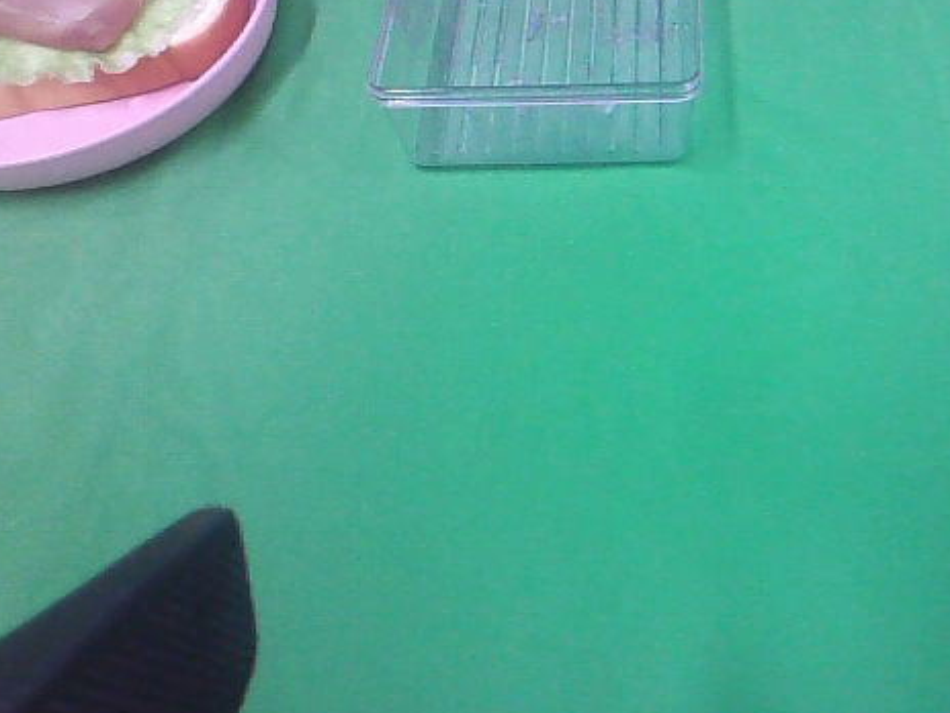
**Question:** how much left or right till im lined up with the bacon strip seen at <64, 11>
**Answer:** 24.0 cm left

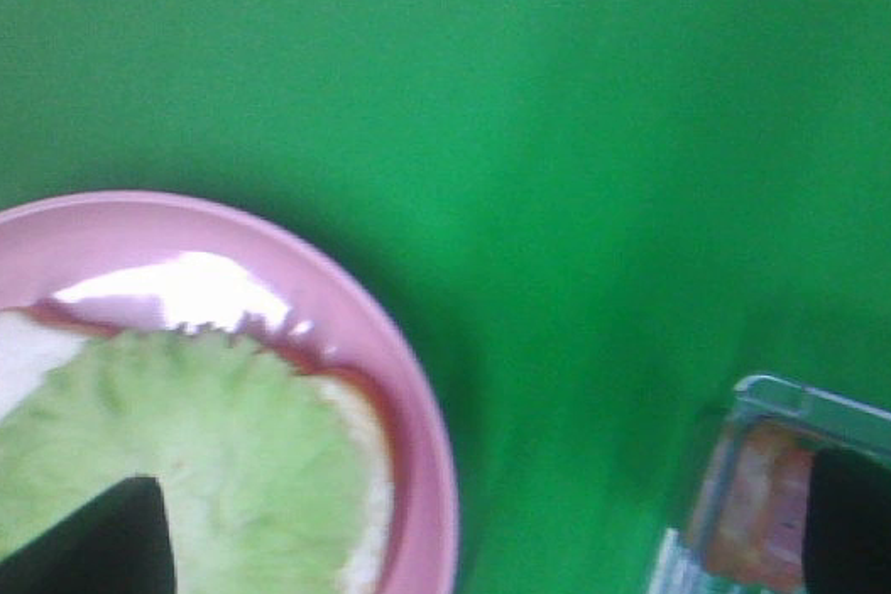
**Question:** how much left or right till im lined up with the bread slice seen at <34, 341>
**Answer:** 13.2 cm left

